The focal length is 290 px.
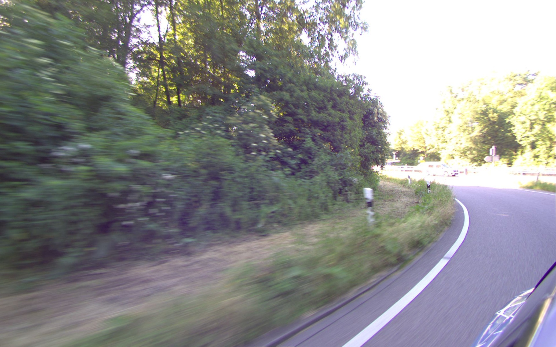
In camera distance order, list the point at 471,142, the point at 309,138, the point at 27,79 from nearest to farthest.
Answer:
the point at 27,79, the point at 309,138, the point at 471,142

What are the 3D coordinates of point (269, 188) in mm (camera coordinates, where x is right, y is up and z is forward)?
(-149, -541, 8668)

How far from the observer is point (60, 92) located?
242 inches

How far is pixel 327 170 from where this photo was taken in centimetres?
1092

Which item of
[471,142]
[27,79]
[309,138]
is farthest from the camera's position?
[471,142]

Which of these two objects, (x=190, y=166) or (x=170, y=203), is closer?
(x=170, y=203)

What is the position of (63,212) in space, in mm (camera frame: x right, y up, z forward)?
(-3215, -626, 4386)

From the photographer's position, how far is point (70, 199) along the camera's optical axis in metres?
4.64

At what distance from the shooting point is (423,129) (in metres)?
78.0

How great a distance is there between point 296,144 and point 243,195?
15.2 ft

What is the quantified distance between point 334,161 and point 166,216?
7.49 metres

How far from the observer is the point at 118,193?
5214 millimetres

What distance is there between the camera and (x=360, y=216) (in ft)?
32.4

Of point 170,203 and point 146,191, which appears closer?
point 146,191

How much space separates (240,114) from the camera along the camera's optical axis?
441 inches

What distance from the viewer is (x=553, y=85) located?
49519 mm

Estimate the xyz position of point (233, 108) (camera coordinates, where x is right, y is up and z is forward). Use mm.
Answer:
(-1935, 2809, 13687)

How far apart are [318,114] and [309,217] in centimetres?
454

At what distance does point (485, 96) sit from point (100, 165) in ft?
301

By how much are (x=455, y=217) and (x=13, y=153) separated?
1148 cm

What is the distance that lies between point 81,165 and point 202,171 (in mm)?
3097

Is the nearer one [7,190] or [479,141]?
[7,190]

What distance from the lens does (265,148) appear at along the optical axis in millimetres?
11279
